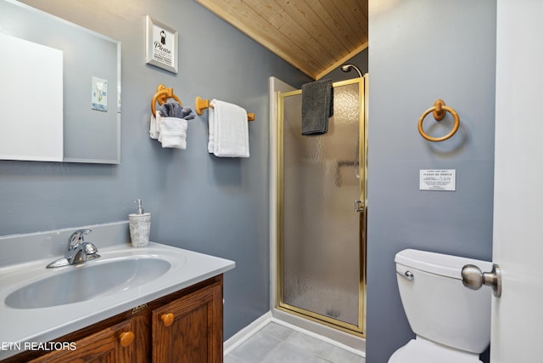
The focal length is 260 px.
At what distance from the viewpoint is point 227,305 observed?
1.84 meters

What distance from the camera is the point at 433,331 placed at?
3.87ft

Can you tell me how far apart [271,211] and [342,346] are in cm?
112

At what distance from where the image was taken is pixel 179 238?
1526 millimetres

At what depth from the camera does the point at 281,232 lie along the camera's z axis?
228cm

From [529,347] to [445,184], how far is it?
112 cm

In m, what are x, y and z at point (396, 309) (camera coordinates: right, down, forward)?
(0.69, 0.70, 1.44)

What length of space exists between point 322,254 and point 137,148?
152cm

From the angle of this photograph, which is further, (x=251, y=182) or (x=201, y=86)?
(x=251, y=182)

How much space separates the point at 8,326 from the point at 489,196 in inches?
67.4

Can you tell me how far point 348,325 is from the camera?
191 cm

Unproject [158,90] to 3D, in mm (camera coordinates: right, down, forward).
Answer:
(-595, -477, 1372)

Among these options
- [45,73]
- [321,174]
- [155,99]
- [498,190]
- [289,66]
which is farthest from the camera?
[289,66]

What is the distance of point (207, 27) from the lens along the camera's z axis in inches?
66.3

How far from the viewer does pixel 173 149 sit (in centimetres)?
148

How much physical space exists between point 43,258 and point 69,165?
367 mm

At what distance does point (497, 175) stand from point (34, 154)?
1.46 m

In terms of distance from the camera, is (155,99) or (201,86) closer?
(155,99)

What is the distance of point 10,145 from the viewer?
94 cm

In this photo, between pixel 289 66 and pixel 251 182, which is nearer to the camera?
pixel 251 182

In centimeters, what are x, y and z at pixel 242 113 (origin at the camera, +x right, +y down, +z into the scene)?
(-20, -47, 179)

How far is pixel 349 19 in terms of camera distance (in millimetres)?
2223

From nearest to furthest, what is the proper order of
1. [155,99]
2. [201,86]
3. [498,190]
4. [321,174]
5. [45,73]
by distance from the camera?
[498,190]
[45,73]
[155,99]
[201,86]
[321,174]
